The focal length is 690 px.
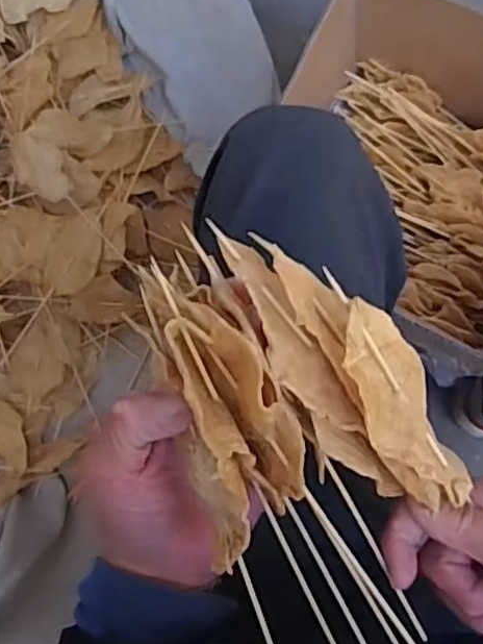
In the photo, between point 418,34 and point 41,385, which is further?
point 41,385

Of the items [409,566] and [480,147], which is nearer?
[409,566]

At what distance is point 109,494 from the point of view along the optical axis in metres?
0.31

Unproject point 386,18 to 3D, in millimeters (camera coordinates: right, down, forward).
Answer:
(152, -312, 736)

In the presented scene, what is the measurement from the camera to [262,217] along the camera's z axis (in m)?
0.42

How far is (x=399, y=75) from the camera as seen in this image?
0.79m

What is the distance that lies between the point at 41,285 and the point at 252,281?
0.60m

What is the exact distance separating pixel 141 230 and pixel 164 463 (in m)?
0.56

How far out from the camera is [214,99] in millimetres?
851

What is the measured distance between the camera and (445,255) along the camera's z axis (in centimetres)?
76.2

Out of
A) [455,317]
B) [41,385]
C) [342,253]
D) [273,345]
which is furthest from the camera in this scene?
[41,385]

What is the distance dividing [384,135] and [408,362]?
1.766 feet

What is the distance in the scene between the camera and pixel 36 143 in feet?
2.81

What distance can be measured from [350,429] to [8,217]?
64.2 cm

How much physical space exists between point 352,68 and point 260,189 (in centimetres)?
46.1

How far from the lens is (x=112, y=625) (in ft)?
1.13

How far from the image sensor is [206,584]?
1.152 ft

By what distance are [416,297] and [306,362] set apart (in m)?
0.47

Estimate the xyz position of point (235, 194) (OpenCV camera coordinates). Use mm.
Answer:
(-3, -75, 420)

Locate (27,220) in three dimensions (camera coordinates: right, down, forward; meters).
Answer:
(-0.250, -0.117, 0.847)

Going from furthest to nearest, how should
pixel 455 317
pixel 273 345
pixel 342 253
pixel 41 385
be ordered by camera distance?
pixel 41 385
pixel 455 317
pixel 342 253
pixel 273 345

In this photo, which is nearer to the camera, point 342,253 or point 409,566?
point 409,566

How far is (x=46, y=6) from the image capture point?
2.983 feet
